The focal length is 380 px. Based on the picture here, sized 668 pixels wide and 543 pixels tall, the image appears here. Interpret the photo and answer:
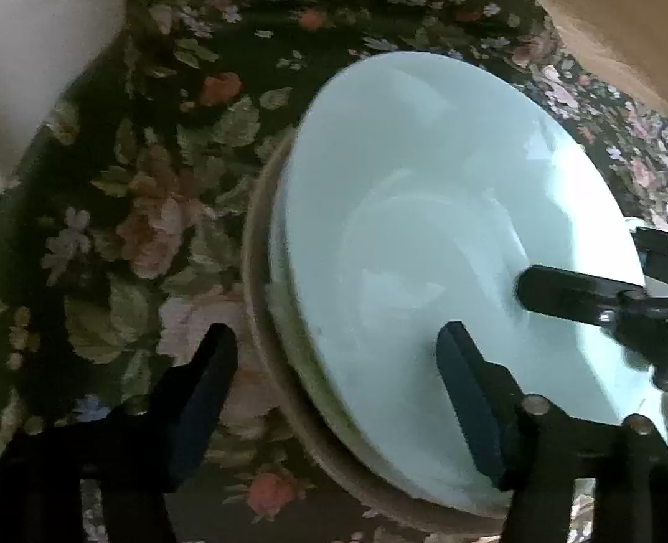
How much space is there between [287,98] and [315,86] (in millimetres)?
20

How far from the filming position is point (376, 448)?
7.0cm

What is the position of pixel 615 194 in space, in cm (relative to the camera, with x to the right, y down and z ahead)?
(25.3, -6.2, 27.0)

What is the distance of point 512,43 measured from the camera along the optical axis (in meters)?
0.28

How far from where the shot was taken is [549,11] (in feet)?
1.03

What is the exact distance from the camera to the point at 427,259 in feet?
0.43

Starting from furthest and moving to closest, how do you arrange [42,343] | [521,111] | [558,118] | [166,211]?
[558,118]
[166,211]
[521,111]
[42,343]

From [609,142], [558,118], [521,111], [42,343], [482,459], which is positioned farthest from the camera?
[609,142]

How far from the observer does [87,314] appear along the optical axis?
12.4 cm

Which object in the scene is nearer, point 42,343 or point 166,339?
point 42,343

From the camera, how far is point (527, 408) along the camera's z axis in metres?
0.07

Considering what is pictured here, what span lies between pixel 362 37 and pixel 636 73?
0.46 meters

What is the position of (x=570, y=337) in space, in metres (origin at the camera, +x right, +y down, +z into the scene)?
(0.096, 0.029, 0.133)

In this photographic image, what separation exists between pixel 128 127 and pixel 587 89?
508 millimetres

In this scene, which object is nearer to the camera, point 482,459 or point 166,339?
point 482,459

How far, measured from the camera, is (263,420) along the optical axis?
0.420 ft

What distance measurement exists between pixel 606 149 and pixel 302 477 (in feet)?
1.28

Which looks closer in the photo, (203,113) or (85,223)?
(85,223)

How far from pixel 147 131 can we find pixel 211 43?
0.08m

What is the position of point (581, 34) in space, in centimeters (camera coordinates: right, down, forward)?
(31.2, -28.6, 33.3)

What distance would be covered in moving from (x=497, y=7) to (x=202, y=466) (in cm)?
33.8

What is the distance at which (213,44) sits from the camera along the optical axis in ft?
0.61

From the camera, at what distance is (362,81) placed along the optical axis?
0.10 metres
